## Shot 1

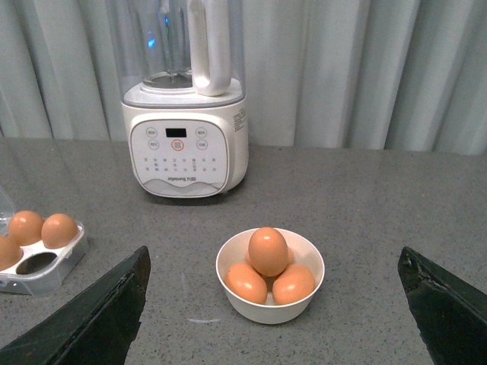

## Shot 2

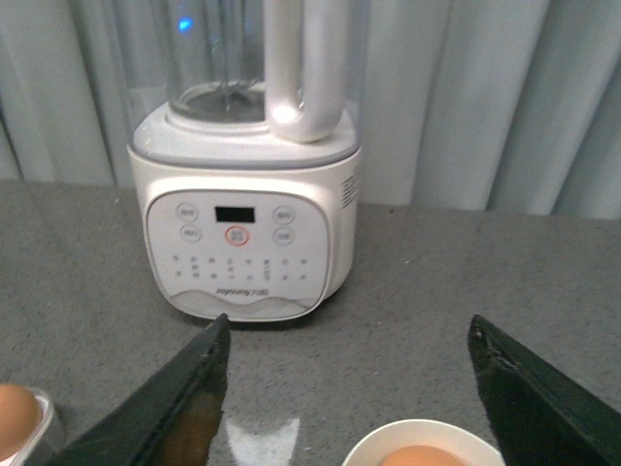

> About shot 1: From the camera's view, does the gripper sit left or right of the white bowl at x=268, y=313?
left
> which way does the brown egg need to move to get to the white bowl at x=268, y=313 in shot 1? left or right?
right
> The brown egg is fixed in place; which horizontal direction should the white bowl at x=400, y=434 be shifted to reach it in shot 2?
left
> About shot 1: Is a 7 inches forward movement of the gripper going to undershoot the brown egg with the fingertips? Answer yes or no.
yes
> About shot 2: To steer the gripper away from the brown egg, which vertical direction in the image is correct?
up
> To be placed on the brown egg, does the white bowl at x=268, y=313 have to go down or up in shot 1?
up
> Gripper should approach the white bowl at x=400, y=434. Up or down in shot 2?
down
